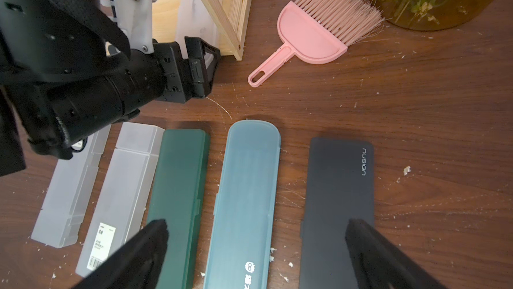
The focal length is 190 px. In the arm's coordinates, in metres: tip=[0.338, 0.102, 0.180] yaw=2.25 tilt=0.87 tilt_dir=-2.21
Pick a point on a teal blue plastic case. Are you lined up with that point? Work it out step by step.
Teal blue plastic case: pixel (237, 268)
Going straight down, the gripper lands at: (286, 213)
Offset right in the picture ≈ -0.059 m
Offset up in the picture ≈ -0.057 m
Picture right, in the arm's axes = (cos(yaw), sin(yaw)) = (cos(2.25), sin(2.25)) = (-0.628, 0.778)
Picture up, in the arm's axes = (-sin(yaw), cos(yaw)) = (-0.778, -0.628)
Move = offset right · picture right + offset up · picture up = -0.059 · (-0.628, 0.778) + (-0.057) · (-0.778, -0.628) = (0.081, -0.010) m
Goal = tip + move = (0.338, 0.102) + (0.081, -0.010) = (0.419, 0.092) m
Length of the move = √(0.081² + (-0.010)²) = 0.082 m
Lined up (within 0.02 m)? 0.082 ≥ 0.02, so no
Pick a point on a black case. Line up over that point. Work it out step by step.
Black case: pixel (339, 190)
Going straight down, the gripper lands at: (286, 213)
Offset right in the picture ≈ 0.061 m
Offset up in the picture ≈ 0.024 m
Picture right, in the arm's axes = (cos(yaw), sin(yaw)) = (cos(2.25), sin(2.25)) = (-0.628, 0.778)
Picture up, in the arm's axes = (-sin(yaw), cos(yaw)) = (-0.778, -0.628)
Move = offset right · picture right + offset up · picture up = 0.061 · (-0.628, 0.778) + 0.024 · (-0.778, -0.628) = (-0.057, 0.032) m
Goal = tip + move = (0.338, 0.102) + (-0.057, 0.032) = (0.281, 0.134) m
Length of the move = √((-0.057)² + 0.032²) = 0.065 m
Lined up already (within 0.02 m)? 0.065 ≥ 0.02, so no
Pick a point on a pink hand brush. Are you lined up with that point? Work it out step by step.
Pink hand brush: pixel (322, 23)
Going straight down, the gripper lands at: (286, 213)
Offset right in the picture ≈ 0.072 m
Offset up in the picture ≈ 0.250 m
Picture right, in the arm's axes = (cos(yaw), sin(yaw)) = (cos(2.25), sin(2.25)) = (-0.628, 0.778)
Picture up, in the arm's axes = (-sin(yaw), cos(yaw)) = (-0.778, -0.628)
Move = offset right · picture right + offset up · picture up = 0.072 · (-0.628, 0.778) + 0.250 · (-0.778, -0.628) = (-0.240, -0.101) m
Goal = tip + move = (0.338, 0.102) + (-0.240, -0.101) = (0.098, 0.001) m
Length of the move = √((-0.240)² + (-0.101)²) = 0.260 m
Lined up (within 0.02 m)? 0.260 ≥ 0.02, so no
